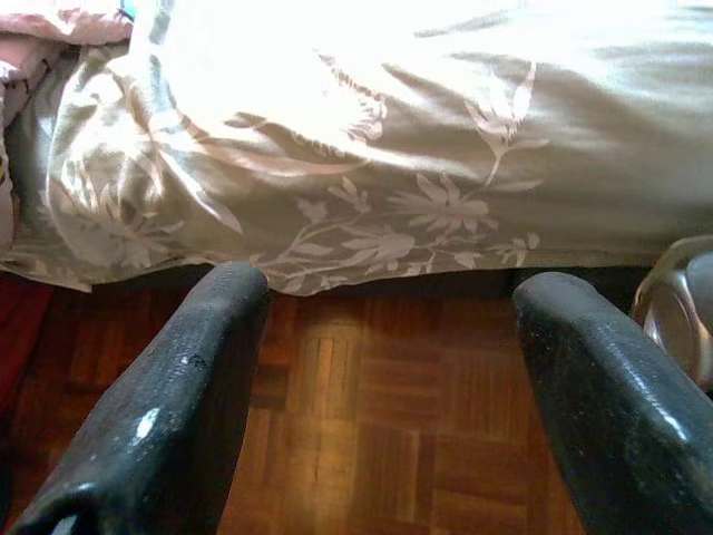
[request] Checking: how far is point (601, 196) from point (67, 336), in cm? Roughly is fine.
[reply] roughly 102 cm
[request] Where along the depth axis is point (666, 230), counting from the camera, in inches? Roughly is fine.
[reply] 13 in or so.
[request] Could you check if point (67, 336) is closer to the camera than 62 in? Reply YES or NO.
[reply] YES
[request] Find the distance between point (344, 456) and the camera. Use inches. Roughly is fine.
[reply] I'd say 28 in.
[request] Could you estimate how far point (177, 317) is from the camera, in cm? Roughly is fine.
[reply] 7 cm from the camera.
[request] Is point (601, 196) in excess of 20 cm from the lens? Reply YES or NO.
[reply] YES
